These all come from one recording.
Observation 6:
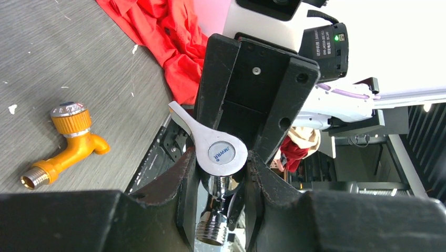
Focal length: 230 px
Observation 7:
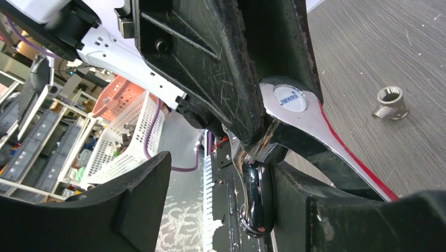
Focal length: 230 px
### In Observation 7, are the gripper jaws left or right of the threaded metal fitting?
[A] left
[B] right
[A] left

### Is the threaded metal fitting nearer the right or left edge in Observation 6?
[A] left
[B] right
[A] left

